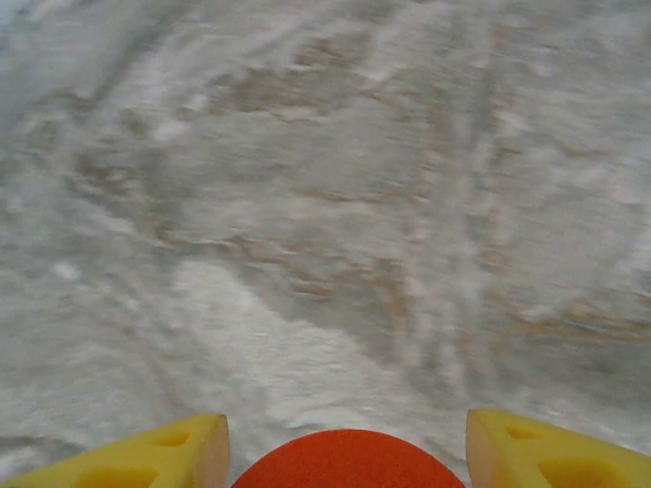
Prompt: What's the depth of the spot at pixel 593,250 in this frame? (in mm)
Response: Close to 185 millimetres.

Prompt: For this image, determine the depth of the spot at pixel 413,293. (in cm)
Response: Estimated at 22.6 centimetres.

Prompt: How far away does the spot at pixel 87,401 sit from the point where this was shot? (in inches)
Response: Its depth is about 14.5 inches.

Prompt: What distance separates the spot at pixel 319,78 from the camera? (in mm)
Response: Close to 266 millimetres.

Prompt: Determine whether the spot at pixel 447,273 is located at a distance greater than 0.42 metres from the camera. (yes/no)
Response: No.

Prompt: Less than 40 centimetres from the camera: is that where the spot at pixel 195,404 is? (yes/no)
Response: Yes.

